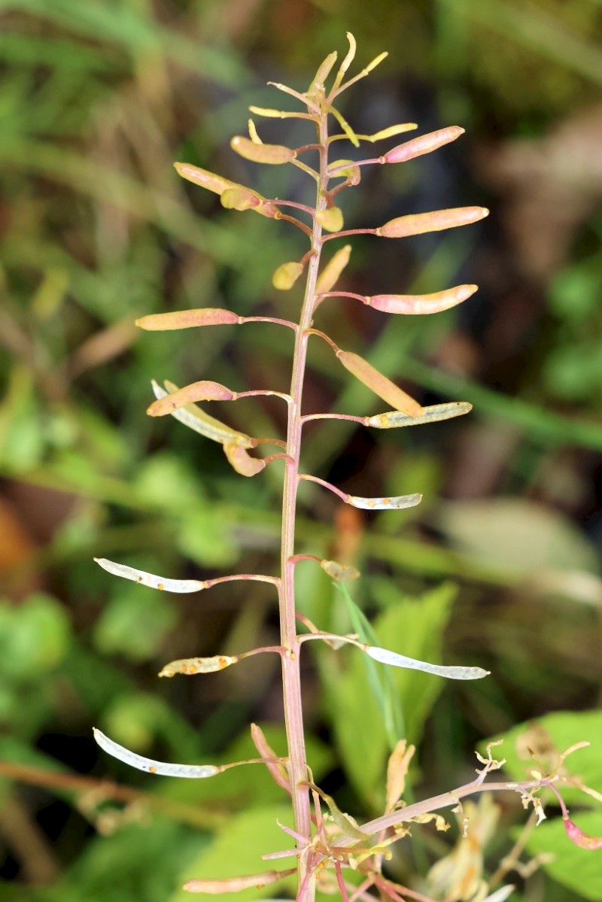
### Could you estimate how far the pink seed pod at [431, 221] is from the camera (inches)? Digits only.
4.9

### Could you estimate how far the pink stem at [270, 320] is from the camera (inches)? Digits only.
4.8

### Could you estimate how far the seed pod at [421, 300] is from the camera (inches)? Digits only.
4.9

